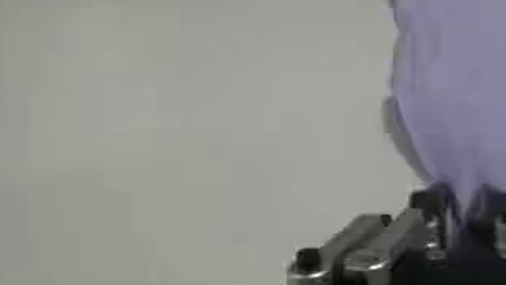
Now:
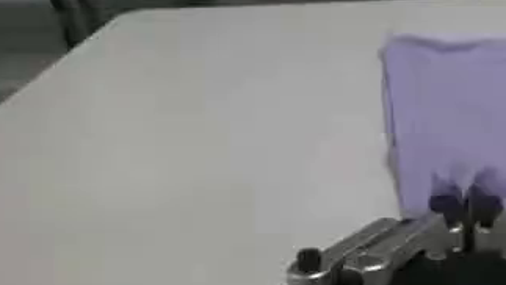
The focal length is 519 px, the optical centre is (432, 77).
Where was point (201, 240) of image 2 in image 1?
[178, 99]
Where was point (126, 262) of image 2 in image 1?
[108, 107]
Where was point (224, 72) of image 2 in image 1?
out of view
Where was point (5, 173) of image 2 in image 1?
out of view
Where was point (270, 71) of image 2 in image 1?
out of view
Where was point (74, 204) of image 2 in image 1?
[62, 61]
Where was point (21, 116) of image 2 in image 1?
out of view
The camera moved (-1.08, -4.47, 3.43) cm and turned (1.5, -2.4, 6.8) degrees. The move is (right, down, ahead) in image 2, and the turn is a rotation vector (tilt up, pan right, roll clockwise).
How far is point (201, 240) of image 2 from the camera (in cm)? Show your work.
Same point in image 1: (178, 99)
Lens distortion: small
Without the rotation = (178, 99) rotated by (-1.5, 2.4, -6.8) degrees = (209, 140)
Disparity in y = 140 - 240 = -100 px
Pixels from centre = 140 - 77 = 63 px
Depth = (focal length * move down - pixels from centre * move ahead) / disparity = (519 * (-4.47) - 63 * 3.43) / (-100) = (-2319.93 - 216.09) / (-100) = -2536.02 / (-100) = 25.4 cm
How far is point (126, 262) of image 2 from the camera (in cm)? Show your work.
Same point in image 1: (108, 107)
Lens distortion: small
Without the rotation = (108, 107) rotated by (-1.5, 2.4, -6.8) degrees = (143, 156)
Disparity in y = 156 - 262 = -106 px
Pixels from centre = 156 - 77 = 79 px
Depth = (focal length * move down - pixels from centre * move ahead) / disparity = (519 * (-4.47) - 79 * 3.43) / (-106) = (-2319.93 - 270.97) / (-106) = -2590.9 / (-106) = 24.4 cm
